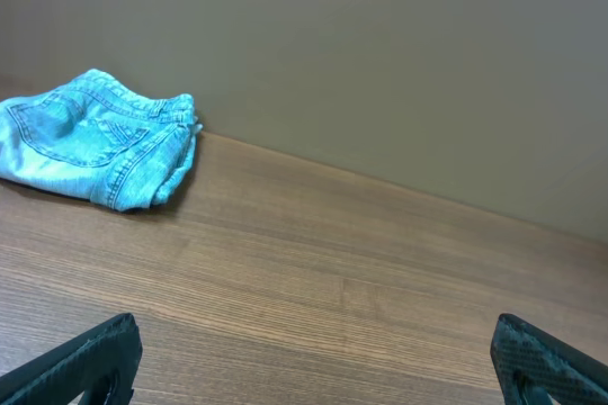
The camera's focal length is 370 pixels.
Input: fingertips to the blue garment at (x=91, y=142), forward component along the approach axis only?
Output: About 34.1 cm.
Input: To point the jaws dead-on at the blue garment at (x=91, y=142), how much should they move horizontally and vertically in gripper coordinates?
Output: Left: 26.7 cm, down: 5.0 cm.
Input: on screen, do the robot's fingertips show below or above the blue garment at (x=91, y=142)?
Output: Below.
